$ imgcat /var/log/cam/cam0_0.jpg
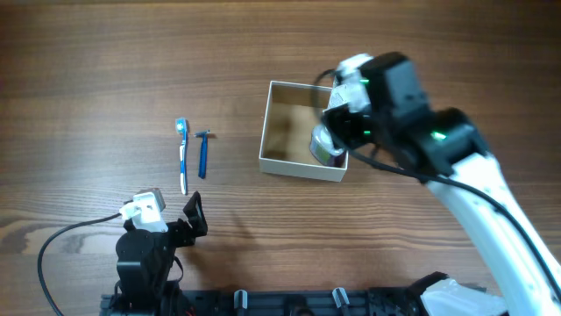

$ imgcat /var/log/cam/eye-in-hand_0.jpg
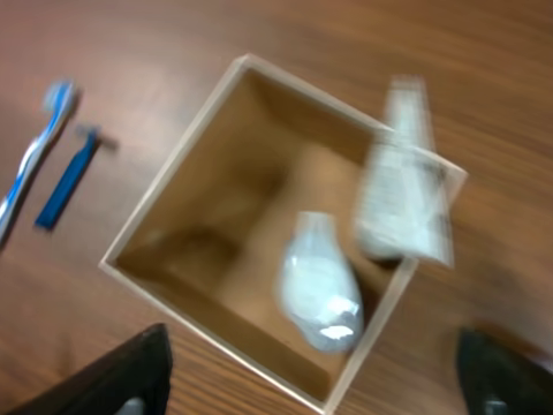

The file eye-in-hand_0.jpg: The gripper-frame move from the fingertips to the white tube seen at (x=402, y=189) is 1.5 in right, 0.2 in up and 3.7 in forward.
